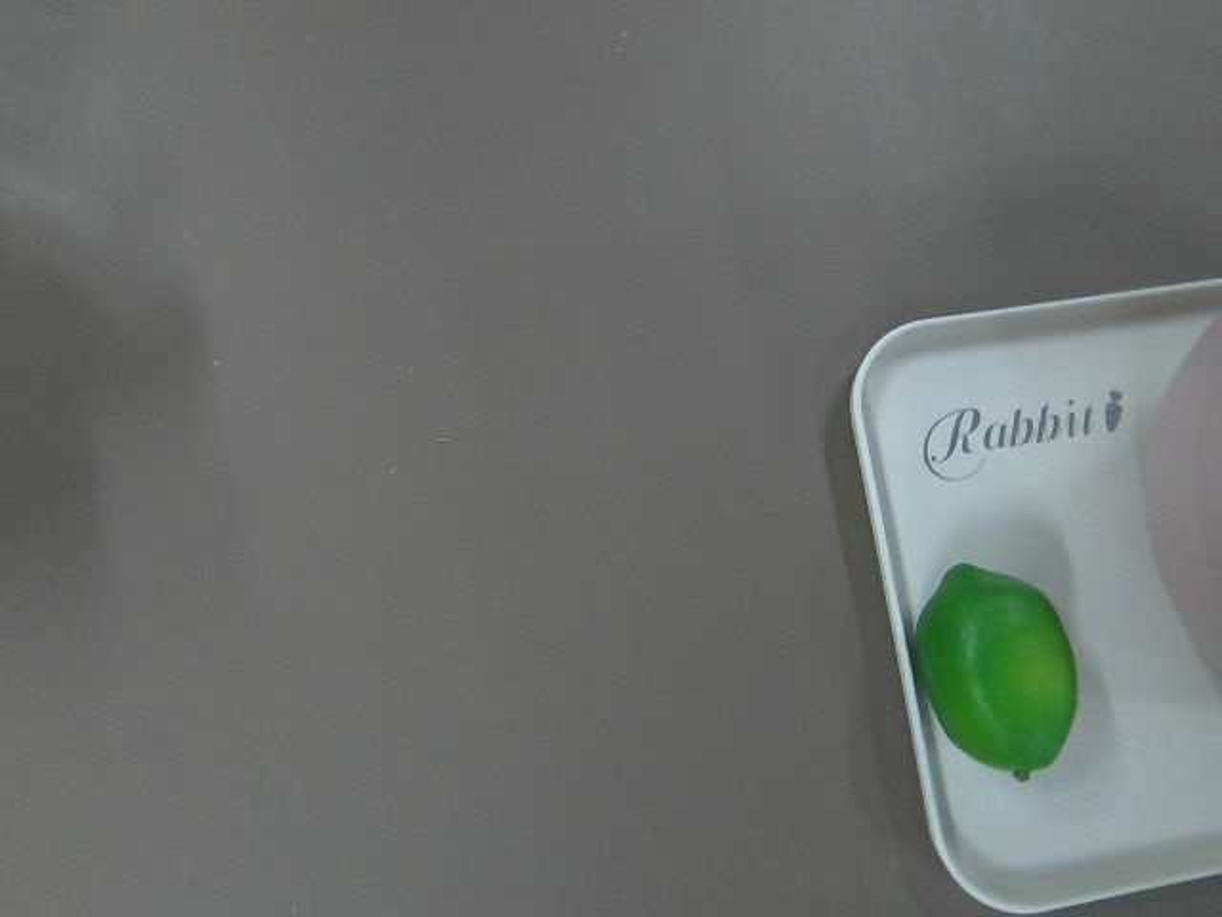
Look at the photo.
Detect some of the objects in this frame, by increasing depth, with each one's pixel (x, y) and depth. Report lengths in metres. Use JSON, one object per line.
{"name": "pink round object", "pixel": [1196, 423], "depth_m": 0.297}
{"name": "green lime", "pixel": [995, 660], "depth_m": 0.302}
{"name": "white tray", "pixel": [1009, 438], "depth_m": 0.356}

